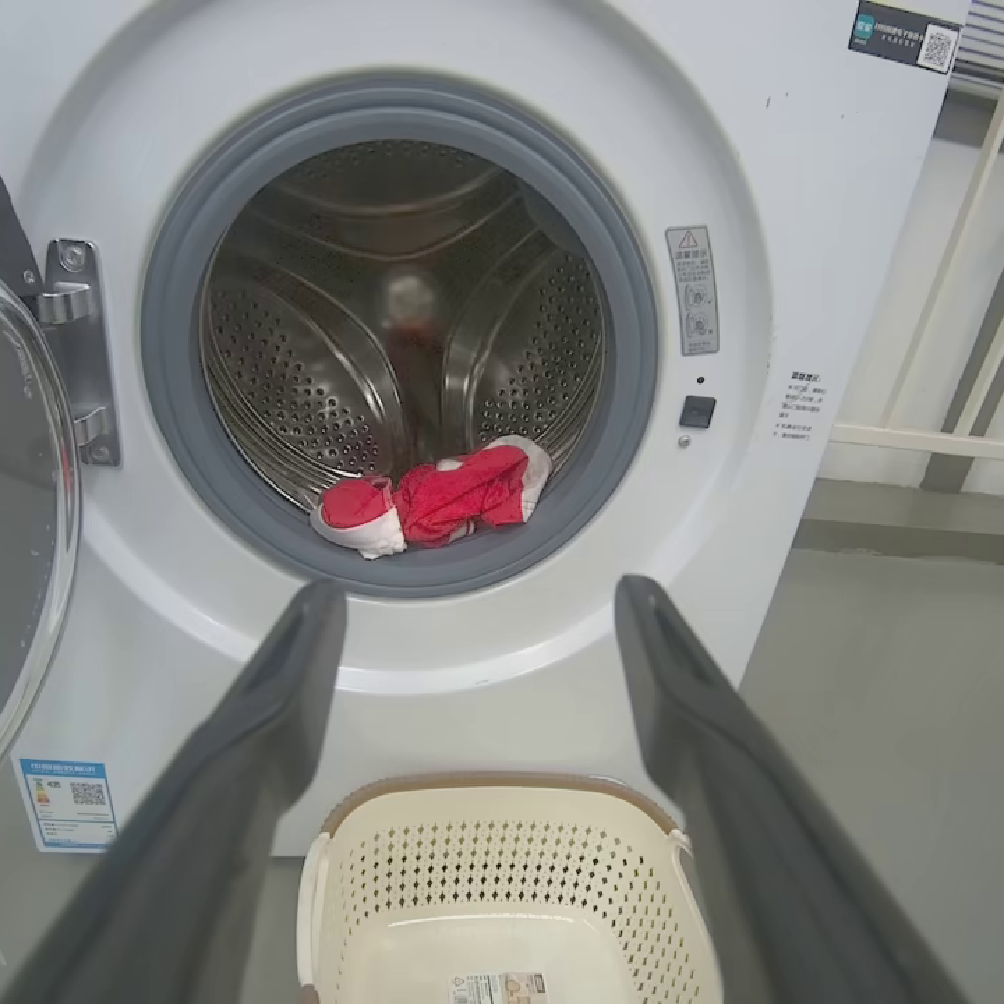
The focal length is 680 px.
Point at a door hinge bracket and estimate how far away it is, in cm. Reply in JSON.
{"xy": [70, 308], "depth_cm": 38.2}
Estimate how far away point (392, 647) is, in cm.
53.5
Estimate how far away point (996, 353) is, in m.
1.435
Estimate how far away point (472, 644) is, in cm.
54.0
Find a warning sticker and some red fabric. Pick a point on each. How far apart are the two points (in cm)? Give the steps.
Warning sticker: at (690, 246), depth ≈ 41.9 cm
Red fabric: at (467, 492), depth ≈ 54.2 cm
Difference across the image ≈ 20.3 cm
Depth difference = 54.2 - 41.9 = 12.3 cm
Straight-line distance = √(difference across the image² + depth difference²) = √(20.3² + 12.3²) = 23.7 cm
